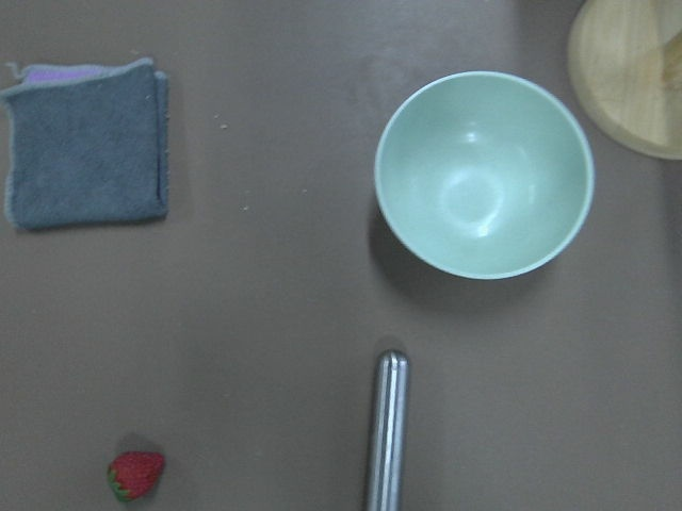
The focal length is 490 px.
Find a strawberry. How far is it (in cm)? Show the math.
Position in the image: (133, 473)
Edges: (108, 476), (159, 476)
Span in the image = 159 - 108 = 51 px
Real span ≈ 3.3 cm
Depth = focal length × real span / span in the image = 490 × 3.3 / 51 = 31.7 cm
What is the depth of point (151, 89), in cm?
38.0
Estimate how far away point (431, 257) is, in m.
0.311
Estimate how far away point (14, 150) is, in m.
0.385
